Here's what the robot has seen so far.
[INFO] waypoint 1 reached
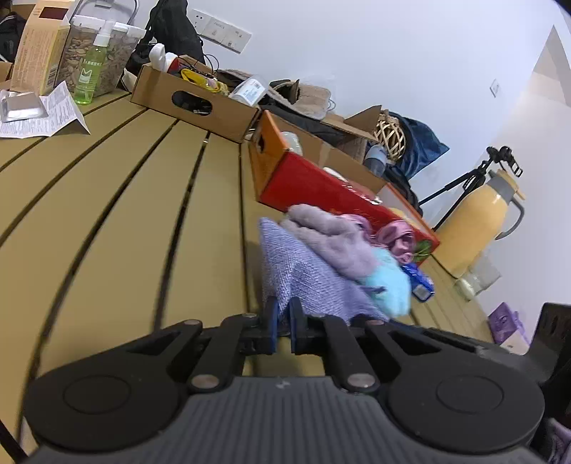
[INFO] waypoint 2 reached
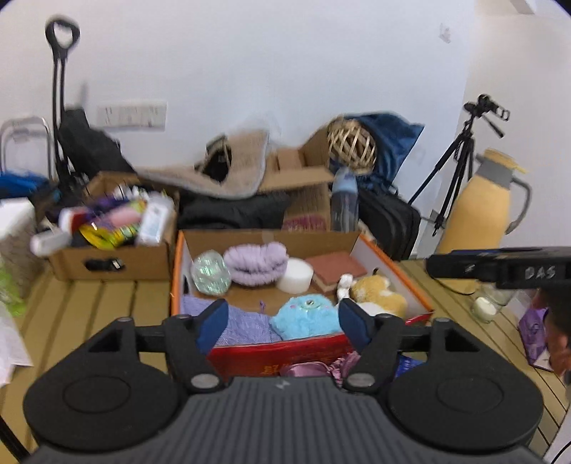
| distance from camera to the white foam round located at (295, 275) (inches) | 16 |
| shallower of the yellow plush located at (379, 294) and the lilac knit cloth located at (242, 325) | lilac knit cloth |
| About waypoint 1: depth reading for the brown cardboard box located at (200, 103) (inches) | 15 |
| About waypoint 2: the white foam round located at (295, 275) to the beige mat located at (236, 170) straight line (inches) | 12 |
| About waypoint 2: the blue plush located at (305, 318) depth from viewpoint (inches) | 12 |
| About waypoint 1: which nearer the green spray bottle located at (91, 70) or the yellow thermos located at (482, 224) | green spray bottle |
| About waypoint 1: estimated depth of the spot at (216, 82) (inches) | 16 |
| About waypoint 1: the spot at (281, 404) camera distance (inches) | 2 |
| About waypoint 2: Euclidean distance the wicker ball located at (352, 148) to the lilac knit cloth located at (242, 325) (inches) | 29 |
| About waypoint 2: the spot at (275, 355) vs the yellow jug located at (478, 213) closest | spot at (275, 355) |
